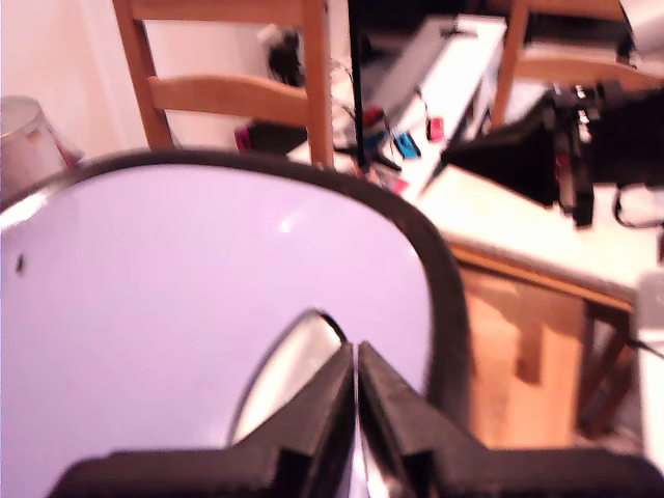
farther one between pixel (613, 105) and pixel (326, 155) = pixel (326, 155)
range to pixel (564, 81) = 735 mm
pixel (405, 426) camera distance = 85 mm
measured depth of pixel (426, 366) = 128 mm
